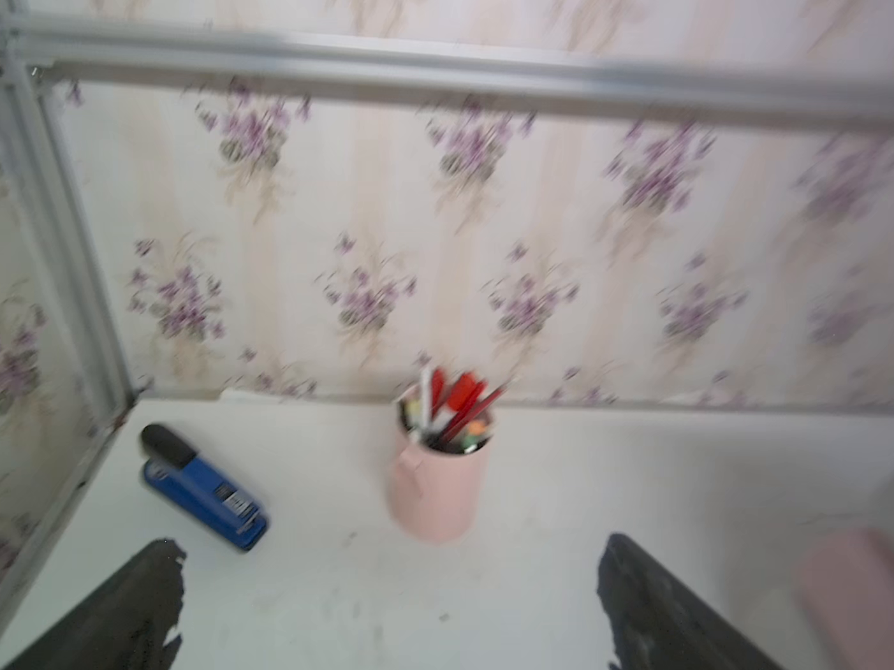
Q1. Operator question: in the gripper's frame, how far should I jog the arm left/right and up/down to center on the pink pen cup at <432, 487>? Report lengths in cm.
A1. The gripper should go 3.7 centimetres to the right and 21.3 centimetres down.

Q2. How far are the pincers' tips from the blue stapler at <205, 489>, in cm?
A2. The gap is 36.6 centimetres.

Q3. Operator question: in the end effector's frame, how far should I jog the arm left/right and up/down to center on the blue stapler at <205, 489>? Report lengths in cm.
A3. The in-plane displacement from the gripper axis to the blue stapler at <205, 489> amounts to 17.3 centimetres to the left and 23.0 centimetres down.

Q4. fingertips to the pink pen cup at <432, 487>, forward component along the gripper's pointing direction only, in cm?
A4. Looks like 21.3 centimetres.

